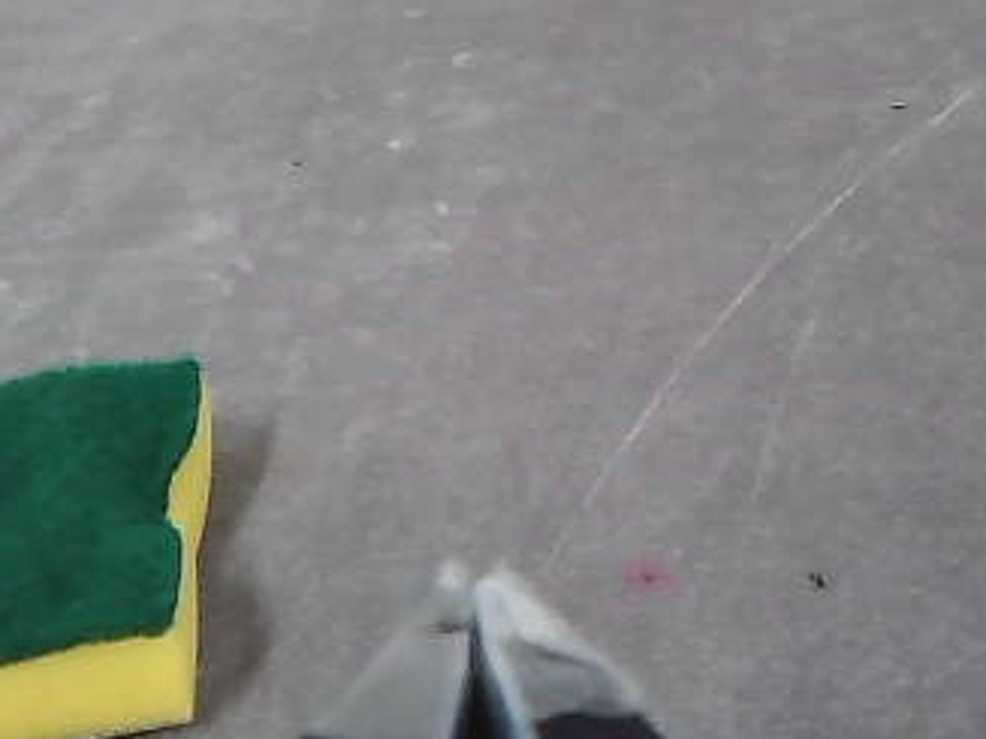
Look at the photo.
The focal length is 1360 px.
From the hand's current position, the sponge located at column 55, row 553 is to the left.
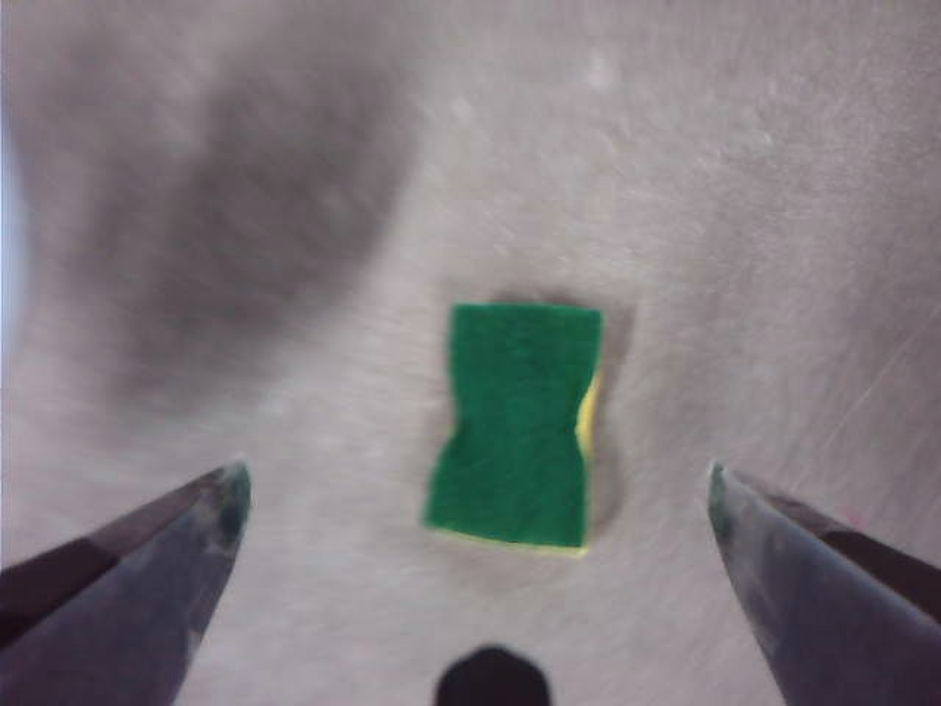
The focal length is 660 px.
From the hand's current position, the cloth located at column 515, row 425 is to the right.
